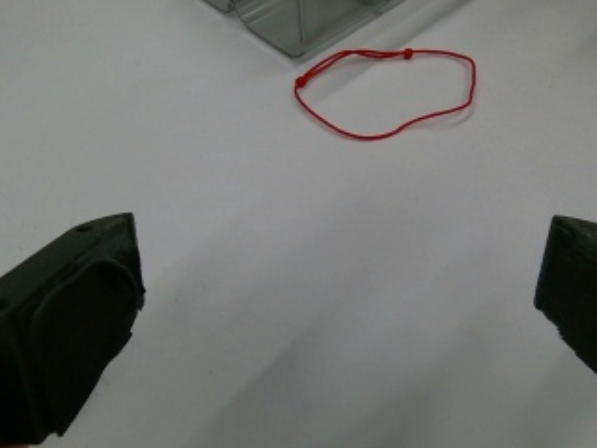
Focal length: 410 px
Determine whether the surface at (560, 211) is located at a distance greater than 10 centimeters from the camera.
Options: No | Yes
Yes
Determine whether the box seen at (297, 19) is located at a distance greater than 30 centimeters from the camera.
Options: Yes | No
No
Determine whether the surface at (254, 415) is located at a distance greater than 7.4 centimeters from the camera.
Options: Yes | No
Yes
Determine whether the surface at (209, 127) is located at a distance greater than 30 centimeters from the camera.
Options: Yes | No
No
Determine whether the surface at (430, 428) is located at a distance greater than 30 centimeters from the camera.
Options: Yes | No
No
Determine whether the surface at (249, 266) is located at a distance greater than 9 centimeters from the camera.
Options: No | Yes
Yes
